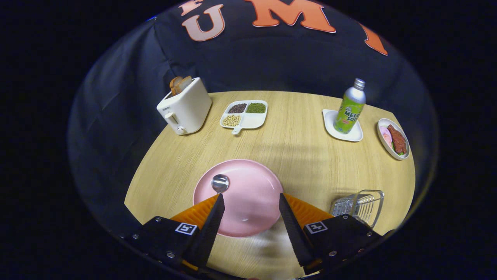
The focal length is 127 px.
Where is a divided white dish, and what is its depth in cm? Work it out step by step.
Pixel: (244, 114)
Edges: (219, 123), (268, 107)
Size in pixels = √((268 − 219)² + (123 − 107)²) = 52 px
Physical size ≈ 18.3 cm
Distance from the camera = focal length × physical size / size in pixels = 127 × 18.3 / 52 = 44.7 cm
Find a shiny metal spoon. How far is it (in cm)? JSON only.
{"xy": [219, 183], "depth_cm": 28.4}
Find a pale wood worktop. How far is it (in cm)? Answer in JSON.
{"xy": [295, 143], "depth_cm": 33.5}
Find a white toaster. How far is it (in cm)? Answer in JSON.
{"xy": [185, 107], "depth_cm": 34.8}
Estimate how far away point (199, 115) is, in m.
0.422
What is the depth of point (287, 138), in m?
0.352
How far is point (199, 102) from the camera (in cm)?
41.8
